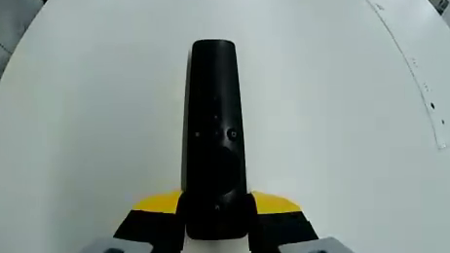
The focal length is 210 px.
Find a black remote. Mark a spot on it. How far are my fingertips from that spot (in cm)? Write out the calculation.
Where the fingertips would meet: at (234, 184), depth: about 12.8 cm
Black remote: at (214, 168), depth: about 12.2 cm
Ahead = object depth - fingertip depth = 12.2 - 12.8 = -0.6 cm
Right of the fingertips: about -1.3 cm
Down from the fingertips: about -1.3 cm
Straight-line distance = sqrt(ahead^2 + right^2 + down^2) = sqrt((-0.6)^2 + (-1.3)^2 + (-1.3)^2) = 1.9 cm
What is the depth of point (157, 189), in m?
0.126
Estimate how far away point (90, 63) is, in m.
0.176
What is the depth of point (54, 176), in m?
0.122
